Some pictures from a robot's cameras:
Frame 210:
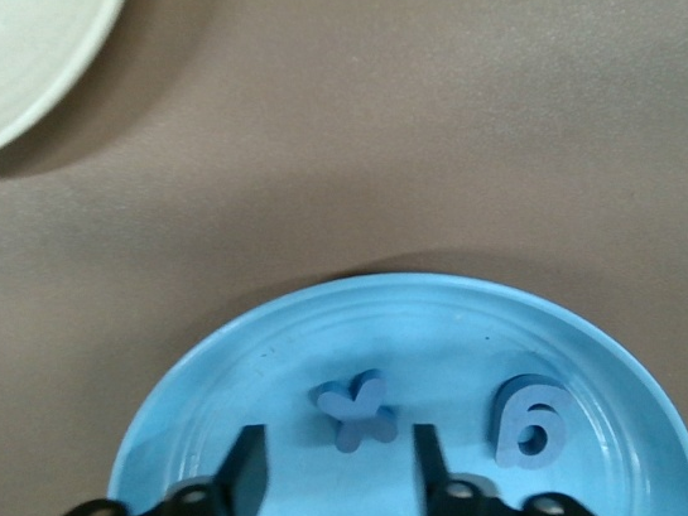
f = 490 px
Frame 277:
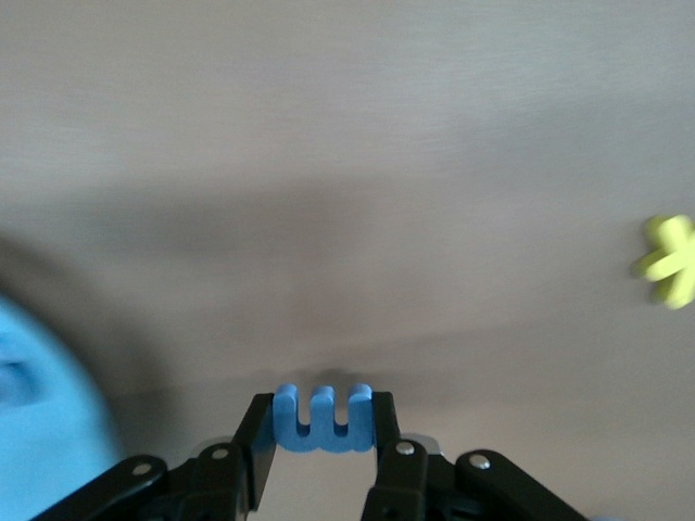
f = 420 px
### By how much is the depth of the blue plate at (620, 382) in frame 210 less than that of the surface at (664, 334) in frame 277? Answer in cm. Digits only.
2.8

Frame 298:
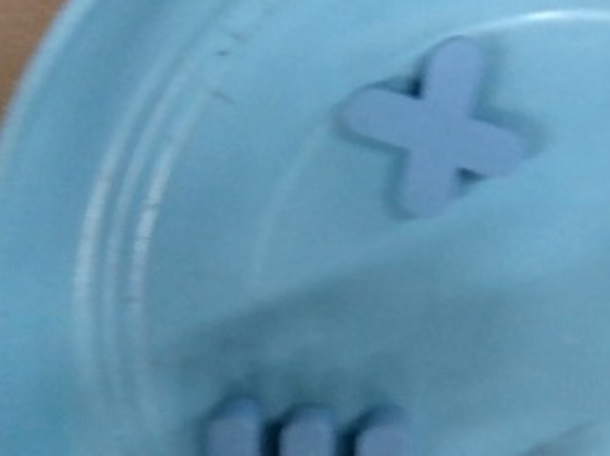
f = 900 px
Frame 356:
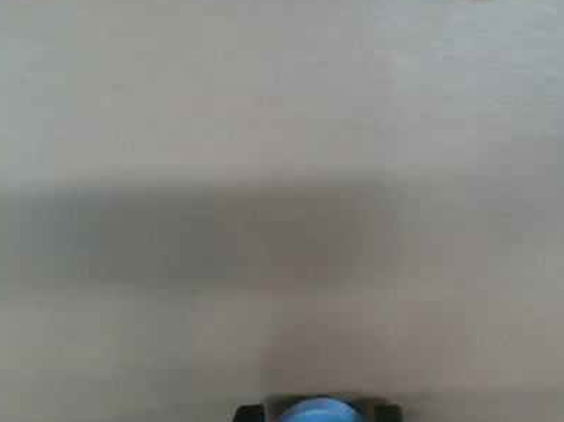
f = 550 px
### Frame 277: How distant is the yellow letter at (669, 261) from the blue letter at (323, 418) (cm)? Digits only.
14.6

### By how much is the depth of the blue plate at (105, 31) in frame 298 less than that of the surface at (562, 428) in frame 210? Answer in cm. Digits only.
2.3

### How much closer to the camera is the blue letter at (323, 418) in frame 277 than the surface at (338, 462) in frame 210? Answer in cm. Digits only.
2.8

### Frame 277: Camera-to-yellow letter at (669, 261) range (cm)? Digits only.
16.3

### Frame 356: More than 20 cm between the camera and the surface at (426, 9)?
No

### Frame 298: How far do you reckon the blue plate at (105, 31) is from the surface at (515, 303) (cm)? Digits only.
8.3

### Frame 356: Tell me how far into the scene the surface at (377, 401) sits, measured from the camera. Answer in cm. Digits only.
15.7

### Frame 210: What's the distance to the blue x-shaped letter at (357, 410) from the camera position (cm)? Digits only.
16.6

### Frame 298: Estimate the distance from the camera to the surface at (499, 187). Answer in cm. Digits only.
15.5

